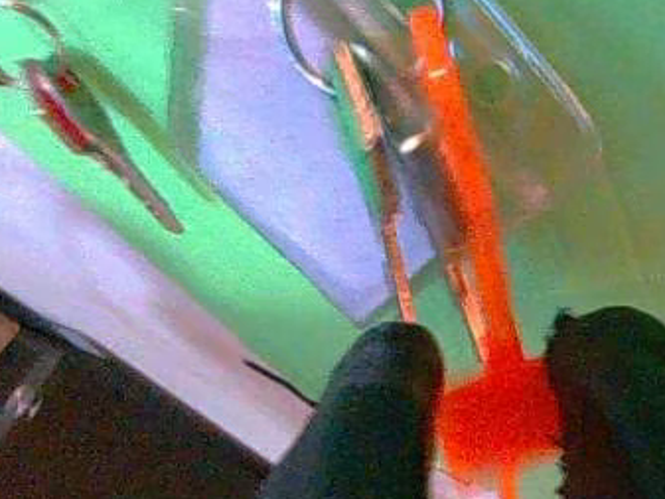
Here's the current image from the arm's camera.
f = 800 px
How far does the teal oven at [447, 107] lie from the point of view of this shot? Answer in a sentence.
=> I don't see any teal oven in this image.
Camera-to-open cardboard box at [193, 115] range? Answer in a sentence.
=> I can't see the open cardboard box here.
Is an orange key tag visible?
=> yes
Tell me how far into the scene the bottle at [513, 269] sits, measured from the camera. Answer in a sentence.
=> I can't tell, because I don't see any bottle.
